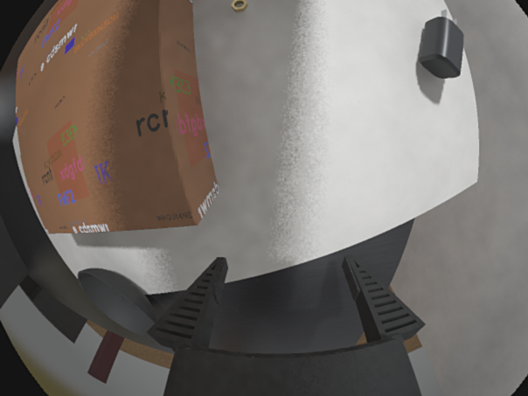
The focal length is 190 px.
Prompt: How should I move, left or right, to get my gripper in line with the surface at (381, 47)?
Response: Right.

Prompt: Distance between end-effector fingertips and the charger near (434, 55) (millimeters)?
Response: 190 mm.

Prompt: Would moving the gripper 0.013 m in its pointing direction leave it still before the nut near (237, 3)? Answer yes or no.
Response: Yes.

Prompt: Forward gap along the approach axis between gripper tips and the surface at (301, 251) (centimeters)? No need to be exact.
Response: 3 cm.

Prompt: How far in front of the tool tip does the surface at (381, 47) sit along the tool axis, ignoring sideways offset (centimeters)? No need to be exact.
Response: 3 cm.

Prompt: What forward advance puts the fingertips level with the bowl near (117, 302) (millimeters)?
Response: 5 mm.

